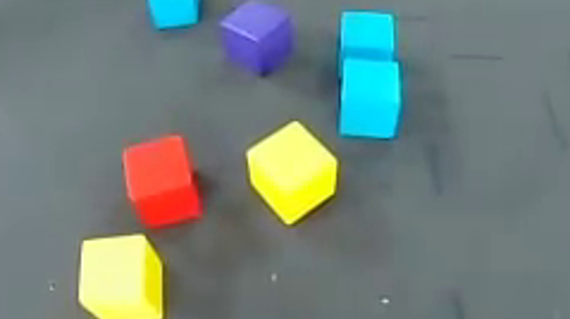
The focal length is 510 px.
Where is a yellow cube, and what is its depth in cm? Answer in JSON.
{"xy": [294, 172], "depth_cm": 22.7}
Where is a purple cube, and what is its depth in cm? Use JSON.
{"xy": [258, 29], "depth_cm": 28.1}
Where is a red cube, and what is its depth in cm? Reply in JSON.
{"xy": [156, 170], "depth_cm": 22.7}
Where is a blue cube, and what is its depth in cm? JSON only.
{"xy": [368, 82], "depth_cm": 25.7}
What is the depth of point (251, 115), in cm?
28.3
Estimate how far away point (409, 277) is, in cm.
23.1
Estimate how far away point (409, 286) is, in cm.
22.8
